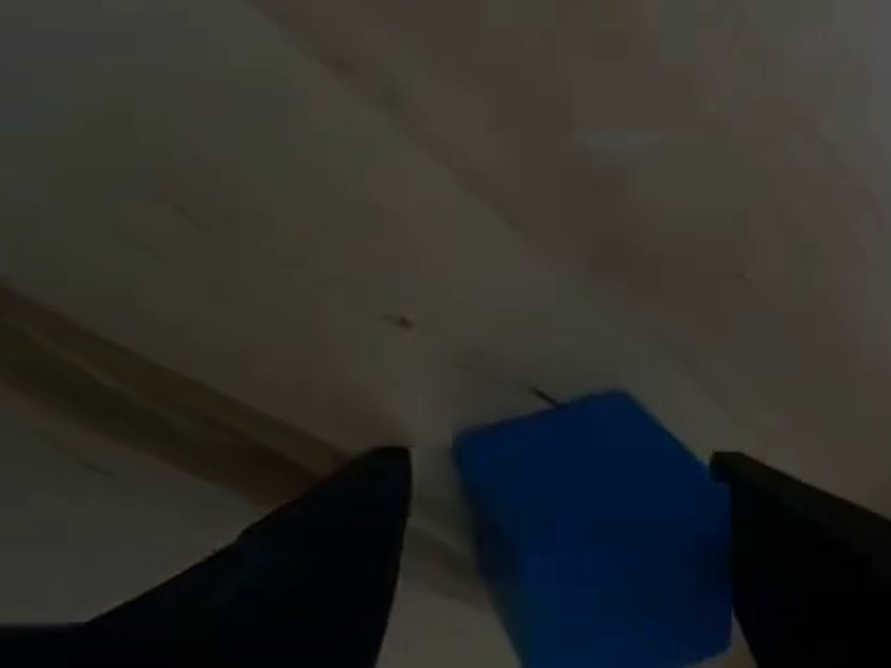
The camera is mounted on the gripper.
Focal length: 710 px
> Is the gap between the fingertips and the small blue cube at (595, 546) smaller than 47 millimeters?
Yes
